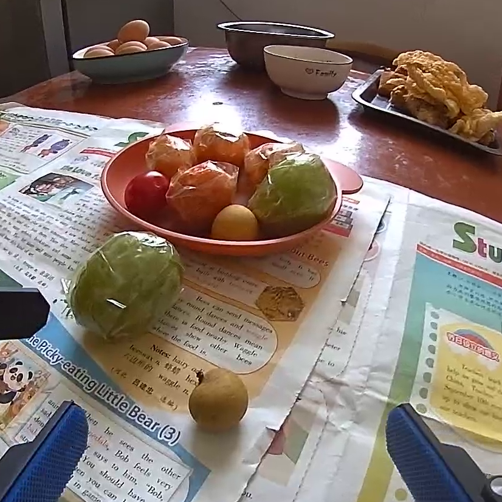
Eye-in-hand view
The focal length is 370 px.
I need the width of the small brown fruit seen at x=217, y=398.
2.2 centimeters.

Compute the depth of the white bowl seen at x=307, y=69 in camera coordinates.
36.5 centimeters.

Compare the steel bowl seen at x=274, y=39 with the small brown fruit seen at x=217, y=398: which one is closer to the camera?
The small brown fruit.

